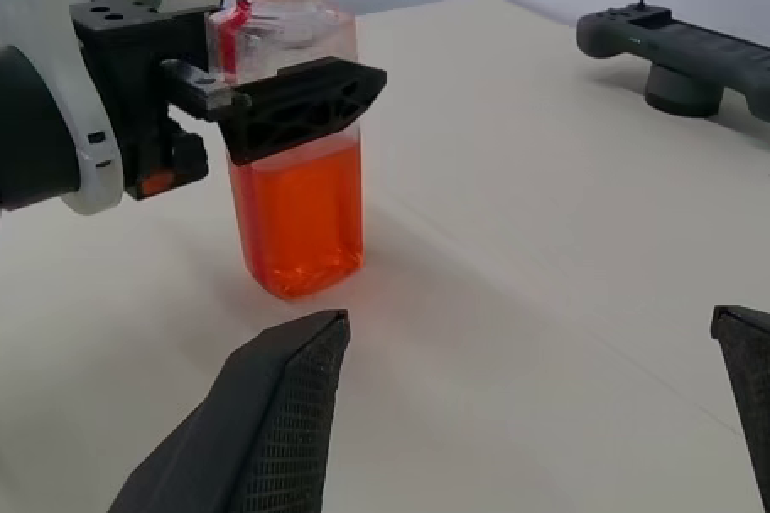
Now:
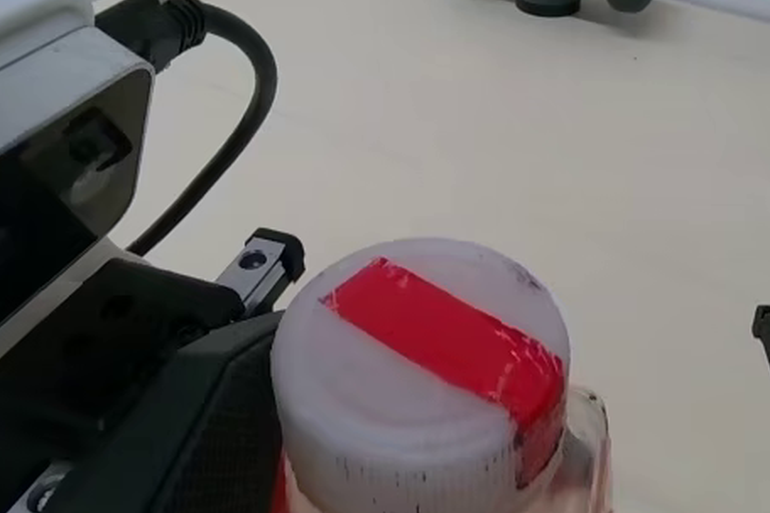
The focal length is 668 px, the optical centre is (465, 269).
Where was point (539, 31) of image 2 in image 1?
[669, 129]
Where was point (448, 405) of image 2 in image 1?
moved
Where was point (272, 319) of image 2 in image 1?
on the gripper
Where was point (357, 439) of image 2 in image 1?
moved
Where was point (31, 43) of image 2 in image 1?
moved
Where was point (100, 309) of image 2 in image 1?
moved
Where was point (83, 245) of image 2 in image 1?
on the gripper
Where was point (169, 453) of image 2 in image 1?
on the gripper
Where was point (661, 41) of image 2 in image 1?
out of view
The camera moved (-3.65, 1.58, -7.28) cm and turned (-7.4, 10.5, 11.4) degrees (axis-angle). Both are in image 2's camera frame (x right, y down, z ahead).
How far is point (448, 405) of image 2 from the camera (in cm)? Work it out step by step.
Same point in image 1: it moved, so can't triangulate
Depth by eye ≈ 8.0 cm
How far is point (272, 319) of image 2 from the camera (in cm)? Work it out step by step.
Same point in image 1: it moves with the camera, so can't triangulate
Depth by eye ≈ 9.6 cm
